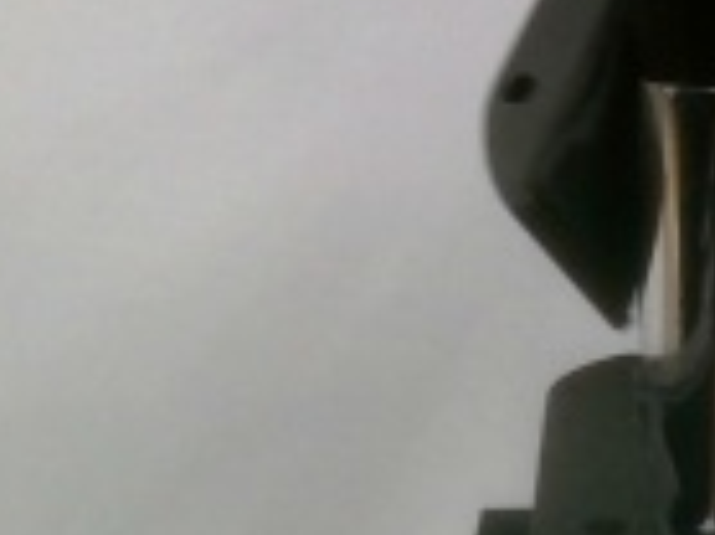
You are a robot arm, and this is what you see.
<question>Quick sanity check: the glossy chrome metal ferrule at (696, 254) more than 4.4 centimetres out from the camera?</question>
<answer>Yep</answer>
<question>Give me the range from the camera to point (162, 234). Answer in cm. Spell it out.</question>
<answer>Thirty-three centimetres</answer>
<question>What's the depth to point (131, 218)? Answer in cm. Spell it out.</question>
<answer>Thirty-four centimetres</answer>
<question>Determine whether point (223, 280) is positioned at a distance of less than 13 centimetres from the camera.</question>
<answer>Nope</answer>
<question>Point (90, 290) — depth? Answer in cm. Spell it out.</question>
<answer>Thirty-one centimetres</answer>
<question>which of point (470, 336) and point (54, 213) does the camera see from farther away</question>
<answer>Point (54, 213)</answer>
<question>How far away from the viewer does point (429, 270) sit? Answer in cm. Spell it out.</question>
<answer>Thirty-one centimetres</answer>
<question>Estimate the real-world distance between point (131, 218) and the glossy chrome metal ferrule at (696, 254). Answer in cm. Spell it out.</question>
<answer>Twenty-seven centimetres</answer>
